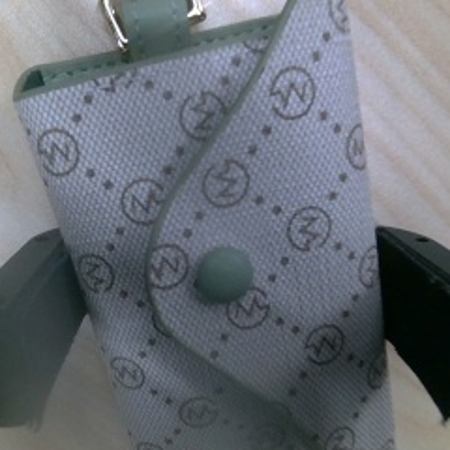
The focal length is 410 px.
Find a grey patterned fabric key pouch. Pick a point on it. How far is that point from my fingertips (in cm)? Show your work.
Where the fingertips would meet: at (222, 248), depth ≈ 11.2 cm
Grey patterned fabric key pouch: at (235, 244), depth ≈ 6.4 cm
Ahead = object depth − fingertip depth = 6.4 − 11.2 = -4.8 cm
Right of the fingertips ≈ -0.2 cm
Down from the fingertips ≈ -0.3 cm
Distance = √(ahead² + right² + down²) = √((-4.8)² + (-0.2)² + (-0.3)²) = 4.8 cm
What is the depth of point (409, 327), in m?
0.074
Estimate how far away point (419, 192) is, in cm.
9.7
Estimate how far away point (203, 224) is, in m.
0.063
